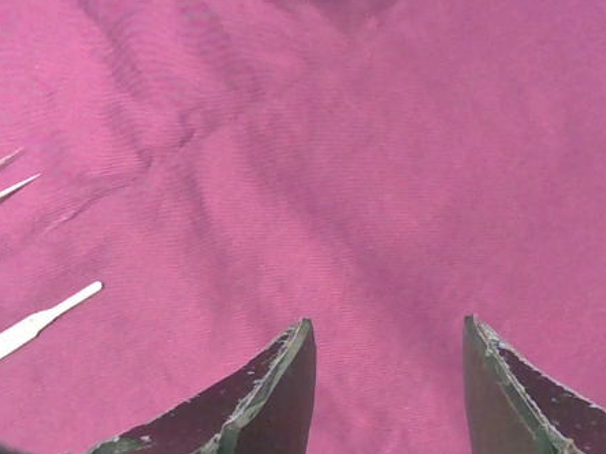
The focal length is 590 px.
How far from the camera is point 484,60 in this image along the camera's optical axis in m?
0.311

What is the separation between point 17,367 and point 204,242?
95 millimetres

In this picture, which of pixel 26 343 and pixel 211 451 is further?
pixel 26 343

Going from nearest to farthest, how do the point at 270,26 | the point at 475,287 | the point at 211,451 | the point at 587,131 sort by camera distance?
the point at 211,451, the point at 475,287, the point at 587,131, the point at 270,26

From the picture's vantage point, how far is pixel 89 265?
286 mm

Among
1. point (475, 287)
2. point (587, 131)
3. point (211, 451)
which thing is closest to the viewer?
point (211, 451)

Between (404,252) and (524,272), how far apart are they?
5.8cm

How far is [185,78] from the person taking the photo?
0.319m

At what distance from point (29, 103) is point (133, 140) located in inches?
2.23

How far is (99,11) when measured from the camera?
1.110 ft

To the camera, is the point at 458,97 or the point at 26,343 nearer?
the point at 26,343

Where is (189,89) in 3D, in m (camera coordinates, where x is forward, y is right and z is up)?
(0.316, -0.055, 0.069)

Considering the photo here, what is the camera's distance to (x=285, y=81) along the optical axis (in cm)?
31.4

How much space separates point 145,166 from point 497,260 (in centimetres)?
17.5

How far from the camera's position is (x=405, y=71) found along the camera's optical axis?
0.312m

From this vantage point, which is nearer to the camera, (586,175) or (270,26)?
(586,175)

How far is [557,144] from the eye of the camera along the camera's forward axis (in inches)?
11.45

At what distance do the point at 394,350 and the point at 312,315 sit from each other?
40 millimetres

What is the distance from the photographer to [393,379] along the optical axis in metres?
0.255

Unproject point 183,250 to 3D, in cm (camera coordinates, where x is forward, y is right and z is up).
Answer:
(28.5, -5.3, -1.2)

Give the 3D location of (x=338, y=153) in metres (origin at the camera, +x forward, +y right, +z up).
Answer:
(0.297, 0.019, 0.036)

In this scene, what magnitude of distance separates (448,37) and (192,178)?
154 mm

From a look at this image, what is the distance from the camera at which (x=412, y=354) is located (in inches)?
10.17
